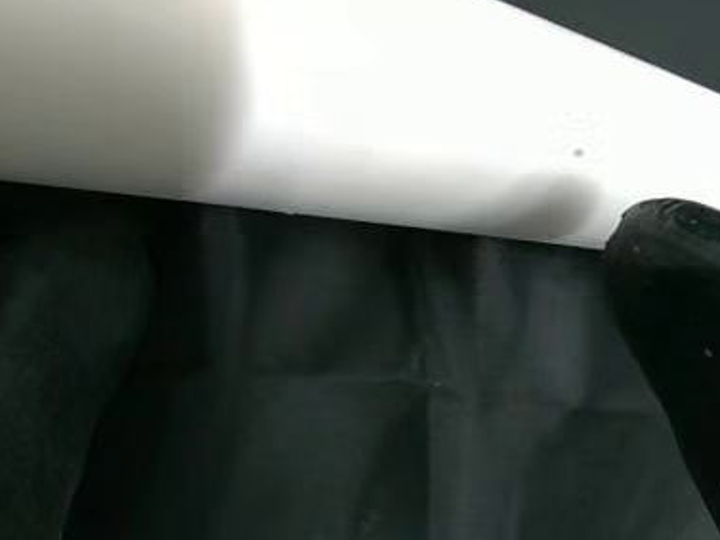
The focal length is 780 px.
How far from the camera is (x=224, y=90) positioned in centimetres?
7.4

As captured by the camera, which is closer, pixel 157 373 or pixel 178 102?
pixel 178 102

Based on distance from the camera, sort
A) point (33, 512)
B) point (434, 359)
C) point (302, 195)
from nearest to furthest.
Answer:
point (33, 512) → point (302, 195) → point (434, 359)

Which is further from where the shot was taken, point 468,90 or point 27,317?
point 468,90

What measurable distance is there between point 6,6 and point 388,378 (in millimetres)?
73

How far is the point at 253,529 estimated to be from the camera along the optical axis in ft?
0.332

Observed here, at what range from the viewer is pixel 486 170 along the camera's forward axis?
0.328 ft

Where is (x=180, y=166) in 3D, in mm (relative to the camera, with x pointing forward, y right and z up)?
(78, -19, 11)

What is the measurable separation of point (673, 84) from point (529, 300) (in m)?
0.042

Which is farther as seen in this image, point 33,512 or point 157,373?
point 157,373

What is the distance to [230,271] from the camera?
0.328ft

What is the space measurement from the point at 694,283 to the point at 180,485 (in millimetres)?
63

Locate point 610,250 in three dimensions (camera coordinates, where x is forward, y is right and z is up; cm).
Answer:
(9.3, 2.9, 0.2)

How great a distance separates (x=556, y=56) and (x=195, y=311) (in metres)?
0.059

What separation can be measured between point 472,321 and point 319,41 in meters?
0.061

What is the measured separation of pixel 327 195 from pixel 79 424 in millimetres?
39

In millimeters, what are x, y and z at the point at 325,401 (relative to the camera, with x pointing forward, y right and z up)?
(108, -5, -18)

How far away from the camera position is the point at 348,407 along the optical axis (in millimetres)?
110

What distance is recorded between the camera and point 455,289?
0.125m

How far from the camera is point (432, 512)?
0.388ft

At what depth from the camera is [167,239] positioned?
93mm

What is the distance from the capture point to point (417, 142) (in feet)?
0.299

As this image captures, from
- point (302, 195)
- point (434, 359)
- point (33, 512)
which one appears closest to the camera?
point (33, 512)
